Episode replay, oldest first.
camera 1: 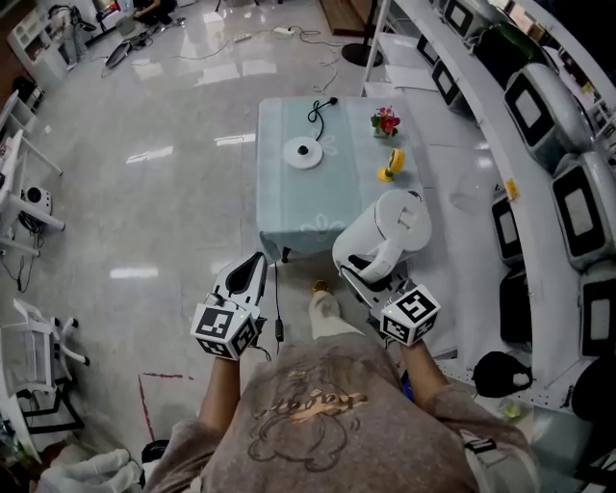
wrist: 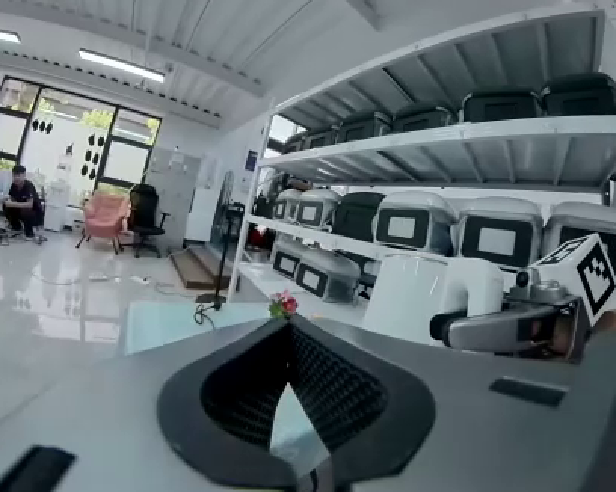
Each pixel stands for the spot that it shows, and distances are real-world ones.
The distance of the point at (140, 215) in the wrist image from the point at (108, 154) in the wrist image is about 1.50m.
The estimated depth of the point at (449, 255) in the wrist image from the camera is 0.83m.
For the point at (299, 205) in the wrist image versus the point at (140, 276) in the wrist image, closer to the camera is the point at (299, 205) in the wrist image.
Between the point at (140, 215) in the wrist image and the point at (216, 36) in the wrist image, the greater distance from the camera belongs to the point at (140, 215) in the wrist image.
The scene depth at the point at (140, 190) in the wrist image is 3.16m.
